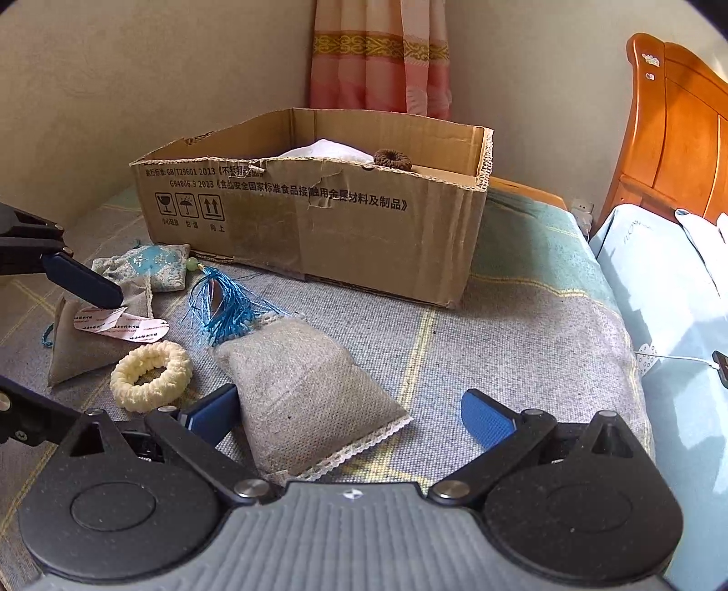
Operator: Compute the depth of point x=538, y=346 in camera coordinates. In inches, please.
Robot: ~6.8 in
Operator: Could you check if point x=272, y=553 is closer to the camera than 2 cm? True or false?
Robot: false
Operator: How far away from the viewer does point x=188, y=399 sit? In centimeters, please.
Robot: ~14.8 cm
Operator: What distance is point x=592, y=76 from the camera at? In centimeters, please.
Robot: ~68.0 cm
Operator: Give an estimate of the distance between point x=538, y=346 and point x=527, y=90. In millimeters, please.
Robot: ~1086 mm
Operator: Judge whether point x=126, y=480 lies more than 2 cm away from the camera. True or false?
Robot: true
